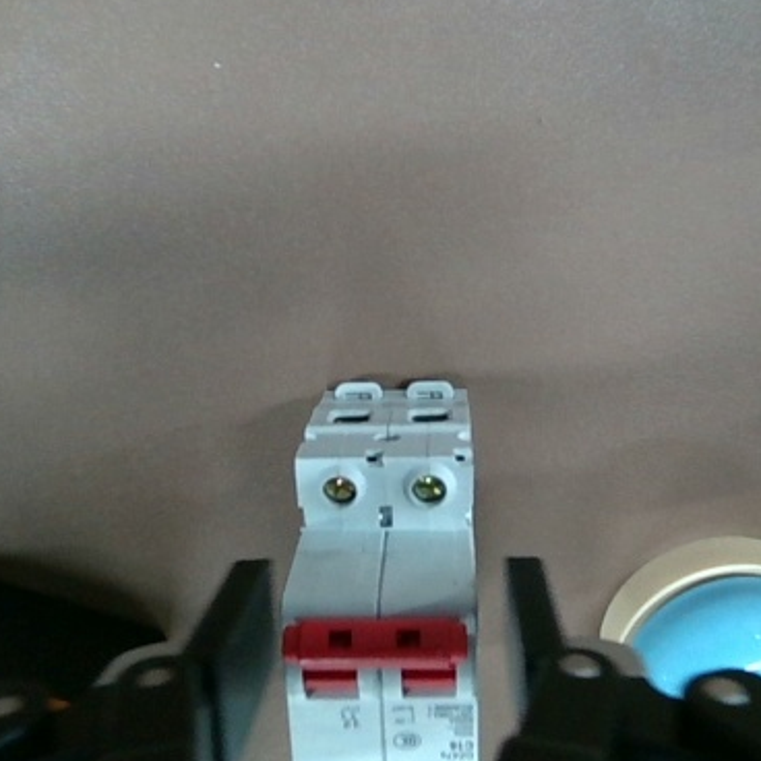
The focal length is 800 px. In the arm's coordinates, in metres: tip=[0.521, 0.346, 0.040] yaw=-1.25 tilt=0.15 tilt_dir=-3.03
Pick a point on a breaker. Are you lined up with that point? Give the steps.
Breaker: pixel (383, 617)
Spot straight below the gripper: (386, 598)
Offset right in the image ≈ 0.001 m
Offset up in the image ≈ 0.010 m (measured in the arm's xy plane; from this camera angle, the point appears below the landing spot)
Image right, in the arm's axes = (cos(yaw), sin(yaw)) = (cos(-1.25), sin(-1.25)) = (0.315, -0.949)
Image up, in the arm's axes = (-sin(yaw), cos(yaw)) = (0.949, 0.315)
Move = offset right × image right + offset up × image up = 0.001 × (0.315, -0.949) + 0.010 × (0.949, 0.315) = (0.010, 0.002) m
Goal = tip + move = (0.521, 0.346) + (0.010, 0.002) = (0.531, 0.348) m
Length of the move = √(0.010² + 0.002²) = 0.010 m
Lined up (within 0.02 m)? 0.010 < 0.02, so yes
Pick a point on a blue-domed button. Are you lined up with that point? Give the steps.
Blue-domed button: pixel (745, 646)
Spot straight below the gripper: (386, 598)
Offset right in the image ≈ 0.080 m
Offset up in the image ≈ -0.022 m
Image right, in the arm's axes = (cos(yaw), sin(yaw)) = (cos(-1.25), sin(-1.25)) = (0.315, -0.949)
Image up, in the arm's axes = (-sin(yaw), cos(yaw)) = (0.949, 0.315)
Move = offset right × image right + offset up × image up = 0.080 × (0.315, -0.949) + (-0.022) × (0.949, 0.315) = (0.004, -0.083) m
Goal = tip + move = (0.521, 0.346) + (0.004, -0.083) = (0.525, 0.263) m
Length of the move = √(0.004² + (-0.083)²) = 0.083 m
Lined up (within 0.02 m)? 0.083 ≥ 0.02, so no
